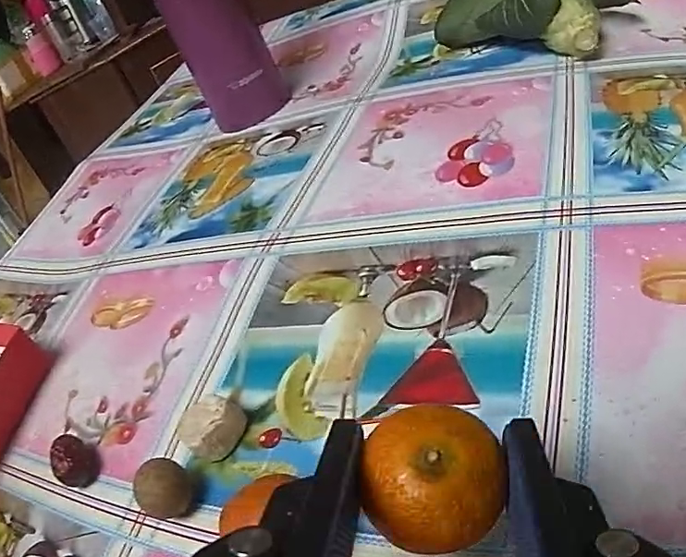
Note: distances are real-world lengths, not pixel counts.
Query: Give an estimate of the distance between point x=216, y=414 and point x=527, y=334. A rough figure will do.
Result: roughly 12 cm
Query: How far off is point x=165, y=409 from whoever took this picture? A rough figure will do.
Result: roughly 24 cm
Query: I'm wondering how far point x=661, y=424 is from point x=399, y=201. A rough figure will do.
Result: roughly 17 cm
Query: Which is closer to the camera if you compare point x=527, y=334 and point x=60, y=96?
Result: point x=527, y=334
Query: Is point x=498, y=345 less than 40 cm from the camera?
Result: yes
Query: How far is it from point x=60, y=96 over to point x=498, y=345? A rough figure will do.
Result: roughly 173 cm
